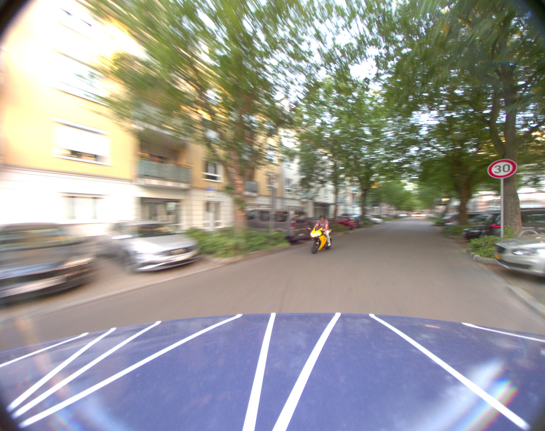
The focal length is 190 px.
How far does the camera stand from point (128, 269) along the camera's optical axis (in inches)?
250

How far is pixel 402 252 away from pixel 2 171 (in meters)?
16.0

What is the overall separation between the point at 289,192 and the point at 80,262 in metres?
17.9

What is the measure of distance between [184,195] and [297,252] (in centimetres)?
796

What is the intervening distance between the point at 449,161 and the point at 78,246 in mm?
21553

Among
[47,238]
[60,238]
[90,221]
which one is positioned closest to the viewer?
[47,238]

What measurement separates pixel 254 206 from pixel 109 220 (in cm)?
1041

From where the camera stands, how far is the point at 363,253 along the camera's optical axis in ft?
28.1

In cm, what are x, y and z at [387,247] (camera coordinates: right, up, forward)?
(593, -156, 996)

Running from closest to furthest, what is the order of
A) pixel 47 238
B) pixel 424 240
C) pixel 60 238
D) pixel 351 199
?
pixel 47 238
pixel 60 238
pixel 424 240
pixel 351 199

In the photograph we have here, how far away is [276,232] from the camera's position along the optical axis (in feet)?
34.6

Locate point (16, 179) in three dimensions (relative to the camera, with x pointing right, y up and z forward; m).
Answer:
(-9.53, 1.40, 7.10)

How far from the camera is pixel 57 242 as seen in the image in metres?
5.82

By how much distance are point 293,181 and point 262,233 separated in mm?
13402

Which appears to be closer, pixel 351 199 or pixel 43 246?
pixel 43 246

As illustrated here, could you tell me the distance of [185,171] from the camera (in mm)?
11213

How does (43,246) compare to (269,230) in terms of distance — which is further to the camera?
(269,230)

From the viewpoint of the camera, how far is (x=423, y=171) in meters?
19.9

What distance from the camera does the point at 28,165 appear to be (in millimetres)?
7331

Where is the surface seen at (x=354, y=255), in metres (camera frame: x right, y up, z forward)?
(3.48, -1.63, 8.25)

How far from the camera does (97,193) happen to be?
29.2 ft

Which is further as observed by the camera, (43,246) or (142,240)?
(142,240)

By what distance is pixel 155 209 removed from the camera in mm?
14783
